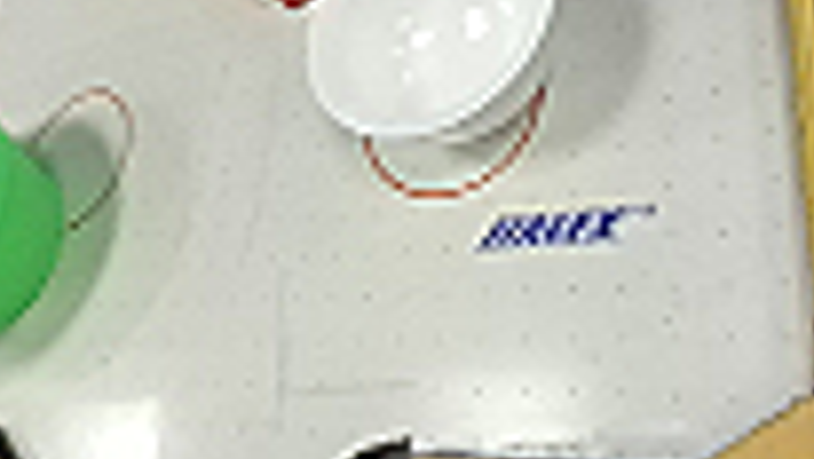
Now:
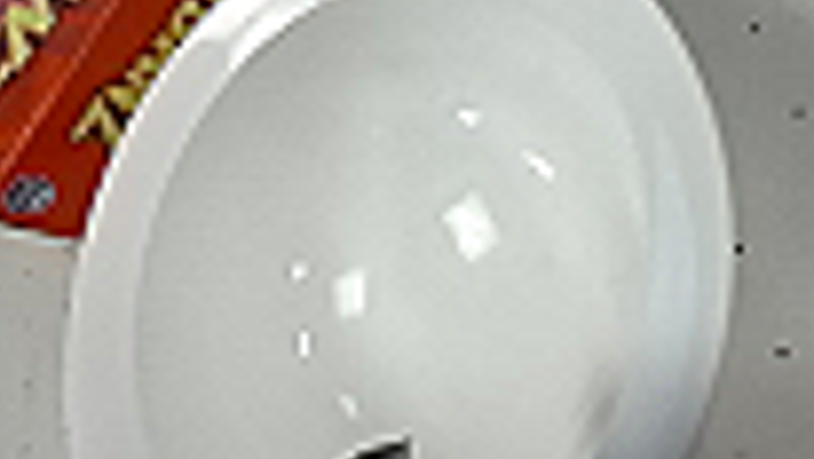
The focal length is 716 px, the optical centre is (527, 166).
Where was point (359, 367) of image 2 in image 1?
[413, 79]
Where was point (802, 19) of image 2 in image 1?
out of view
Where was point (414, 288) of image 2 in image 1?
[445, 55]
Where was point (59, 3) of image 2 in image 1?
out of view
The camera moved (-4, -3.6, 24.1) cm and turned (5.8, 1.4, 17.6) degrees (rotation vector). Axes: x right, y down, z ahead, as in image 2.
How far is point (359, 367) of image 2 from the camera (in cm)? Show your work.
Same point in image 1: (413, 79)
Lens distortion: small
With the camera's turn undone = (413, 79) rotated by (-5.8, -1.4, -17.6) degrees = (386, 192)
Shift in y = 192 - 367 = -175 px
Pixels from centre = 192 - 166 = 26 px
Depth = (focal length × move down - pixels from centre × move ahead) / shift = (716 × (-3.6) - 26 × 24.1) / (-175) = (-2577.6 - 626.6) / (-175) = -3204.2 / (-175) = 18.3 cm
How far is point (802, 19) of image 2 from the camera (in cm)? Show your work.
Same point in image 1: out of view, so can't triangulate
Estimated depth ≈ 17.1 cm
